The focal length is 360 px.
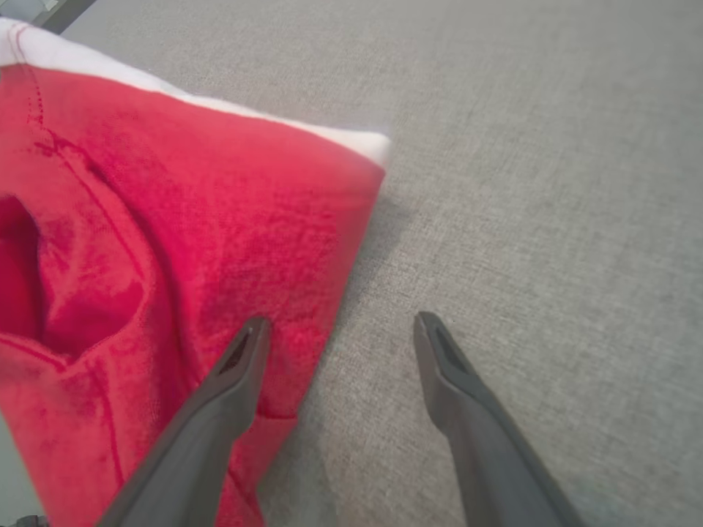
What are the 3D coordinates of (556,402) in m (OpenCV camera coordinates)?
(0.055, 0.037, 0.095)

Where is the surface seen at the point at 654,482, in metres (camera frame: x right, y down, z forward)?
(0.071, 0.051, 0.081)

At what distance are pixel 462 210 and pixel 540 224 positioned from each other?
25 mm

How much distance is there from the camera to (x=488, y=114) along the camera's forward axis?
14.8 cm

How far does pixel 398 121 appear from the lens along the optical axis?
0.163 m

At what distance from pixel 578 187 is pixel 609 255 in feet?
0.085

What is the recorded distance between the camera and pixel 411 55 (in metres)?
0.180

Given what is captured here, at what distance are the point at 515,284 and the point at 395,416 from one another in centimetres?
5.5

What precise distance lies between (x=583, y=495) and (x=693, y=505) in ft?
0.074

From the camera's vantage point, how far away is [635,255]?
10.5cm

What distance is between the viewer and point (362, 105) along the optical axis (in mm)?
175

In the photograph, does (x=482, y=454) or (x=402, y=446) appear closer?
(x=482, y=454)

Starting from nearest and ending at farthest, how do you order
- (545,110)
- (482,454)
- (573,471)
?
(482,454)
(573,471)
(545,110)

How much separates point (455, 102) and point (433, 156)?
28 mm

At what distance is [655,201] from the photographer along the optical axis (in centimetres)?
11.0

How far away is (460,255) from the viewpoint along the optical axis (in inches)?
4.87

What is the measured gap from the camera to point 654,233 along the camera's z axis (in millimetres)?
106

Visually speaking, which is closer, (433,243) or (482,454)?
(482,454)

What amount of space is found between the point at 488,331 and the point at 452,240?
34 mm

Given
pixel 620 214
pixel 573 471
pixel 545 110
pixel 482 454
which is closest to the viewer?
pixel 482 454

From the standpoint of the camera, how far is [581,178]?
4.79 inches

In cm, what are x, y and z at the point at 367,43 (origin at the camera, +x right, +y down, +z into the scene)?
(0.8, -11.4, 19.6)

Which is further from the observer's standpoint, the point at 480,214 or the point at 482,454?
the point at 480,214
